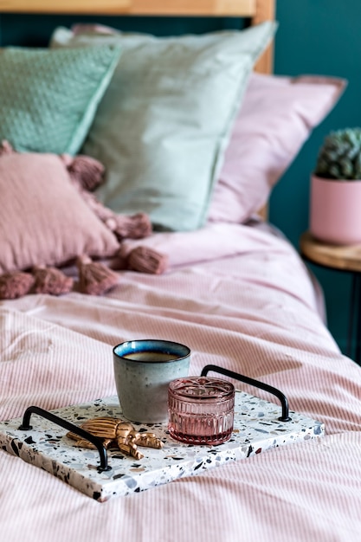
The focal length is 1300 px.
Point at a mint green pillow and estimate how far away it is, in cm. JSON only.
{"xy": [167, 118], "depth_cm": 288.2}
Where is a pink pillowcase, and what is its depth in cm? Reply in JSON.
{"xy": [269, 139], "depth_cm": 303.3}
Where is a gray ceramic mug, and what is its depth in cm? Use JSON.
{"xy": [148, 377], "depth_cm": 164.9}
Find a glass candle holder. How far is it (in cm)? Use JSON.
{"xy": [201, 409], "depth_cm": 159.1}
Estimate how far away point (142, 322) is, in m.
2.152
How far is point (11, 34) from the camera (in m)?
3.494
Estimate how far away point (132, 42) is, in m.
3.117
